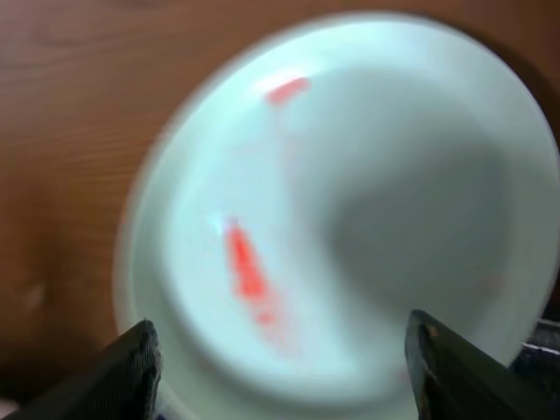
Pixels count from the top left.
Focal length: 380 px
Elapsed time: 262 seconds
How much is the distance from the blurred plate @ (x=370, y=200) to the spot at pixel (x=450, y=341), in centimeters? Reply in plain English.

Just about 9.1 cm.

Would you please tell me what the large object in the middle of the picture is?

It is a pale, round plate with a raised rim.

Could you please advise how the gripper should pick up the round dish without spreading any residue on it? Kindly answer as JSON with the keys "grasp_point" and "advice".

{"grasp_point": "rim", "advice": "Please grip the rim gently at a clean spot, keep the fingers away from the red smears, and lift it level."}

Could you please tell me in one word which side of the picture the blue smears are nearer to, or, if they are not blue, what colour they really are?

Red

Between the spot at pixel (x=424, y=397) and the blurred plate @ (x=370, y=200), which is nearer the lens? Reply in plain English.

The spot at pixel (x=424, y=397).

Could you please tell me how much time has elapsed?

262 seconds

